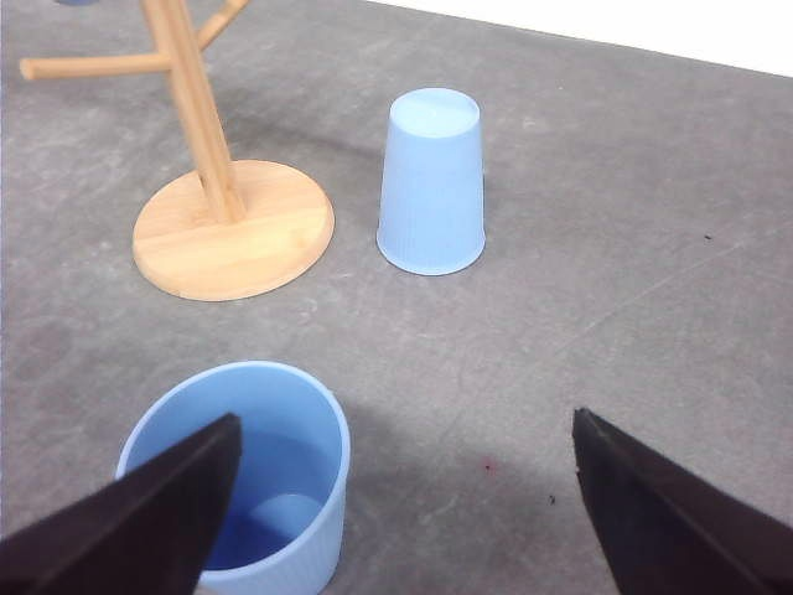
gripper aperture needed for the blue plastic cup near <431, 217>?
2.6 in.
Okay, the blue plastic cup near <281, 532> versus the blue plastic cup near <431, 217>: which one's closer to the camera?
The blue plastic cup near <281, 532>.
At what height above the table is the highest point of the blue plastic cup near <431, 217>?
4.3 in.
